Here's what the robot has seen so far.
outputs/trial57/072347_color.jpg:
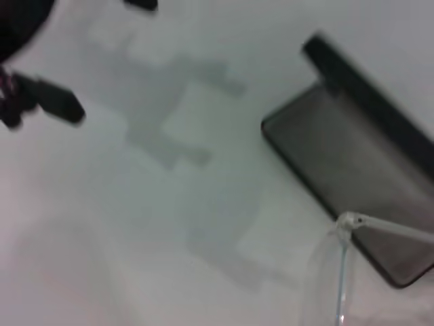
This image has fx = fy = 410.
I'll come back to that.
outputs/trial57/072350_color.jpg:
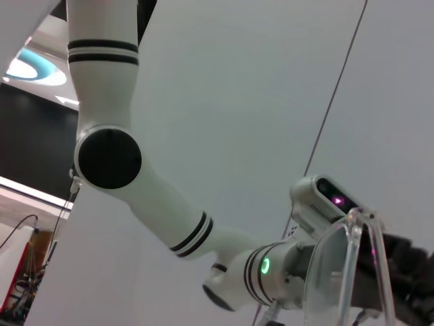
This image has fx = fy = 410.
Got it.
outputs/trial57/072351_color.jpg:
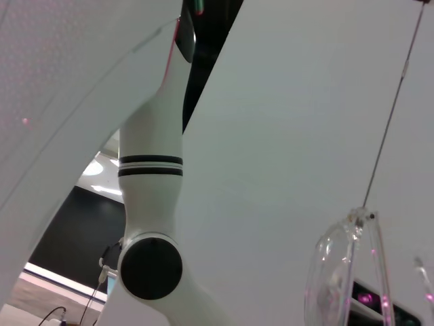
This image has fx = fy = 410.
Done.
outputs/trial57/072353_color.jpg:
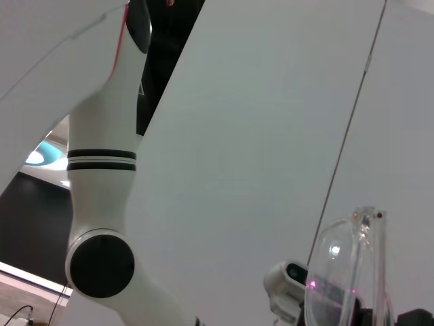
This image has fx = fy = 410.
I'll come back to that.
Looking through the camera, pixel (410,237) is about 30.5 inches away.
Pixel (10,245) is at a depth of 192.3 inches.
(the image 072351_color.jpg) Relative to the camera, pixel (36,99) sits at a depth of 7.6 inches.
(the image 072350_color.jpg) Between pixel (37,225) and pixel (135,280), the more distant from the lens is pixel (37,225).
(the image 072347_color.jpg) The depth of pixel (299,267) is 11.8 inches.
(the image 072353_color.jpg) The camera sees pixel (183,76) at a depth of 34.8 inches.
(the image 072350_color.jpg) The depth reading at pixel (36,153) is 195.8 inches.
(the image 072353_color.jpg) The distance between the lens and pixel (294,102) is 34.4 inches.
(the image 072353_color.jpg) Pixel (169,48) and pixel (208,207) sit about 117.6 inches from each other.
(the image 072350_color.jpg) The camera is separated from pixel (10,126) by 196.3 inches.
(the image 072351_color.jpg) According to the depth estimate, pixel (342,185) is 31.8 inches from the camera.
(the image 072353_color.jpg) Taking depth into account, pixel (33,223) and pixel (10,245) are 13.7 inches apart.
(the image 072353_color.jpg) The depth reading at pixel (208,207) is 31.1 inches.
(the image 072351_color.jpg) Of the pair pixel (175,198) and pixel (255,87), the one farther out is pixel (255,87).
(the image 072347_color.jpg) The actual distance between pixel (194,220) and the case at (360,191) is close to 5.1 inches.
